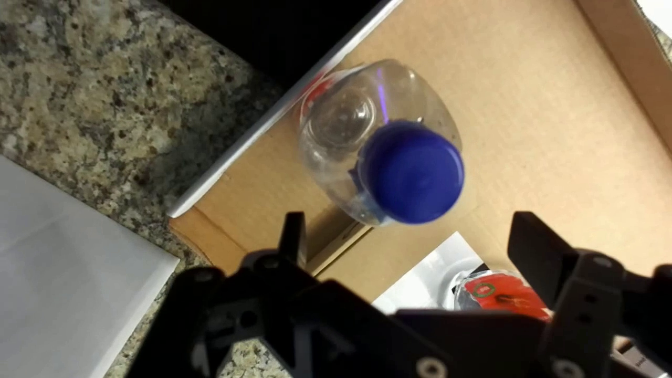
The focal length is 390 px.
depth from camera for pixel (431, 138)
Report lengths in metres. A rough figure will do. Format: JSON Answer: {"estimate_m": 0.11}
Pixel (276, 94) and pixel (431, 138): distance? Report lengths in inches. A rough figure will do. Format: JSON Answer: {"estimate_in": 8}
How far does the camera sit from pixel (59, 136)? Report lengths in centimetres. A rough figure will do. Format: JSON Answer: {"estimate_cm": 27}
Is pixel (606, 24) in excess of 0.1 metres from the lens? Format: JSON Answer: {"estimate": true}
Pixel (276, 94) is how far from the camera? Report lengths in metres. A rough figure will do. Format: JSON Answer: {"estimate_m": 0.28}
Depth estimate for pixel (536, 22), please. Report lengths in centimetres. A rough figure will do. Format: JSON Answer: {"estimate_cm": 28}
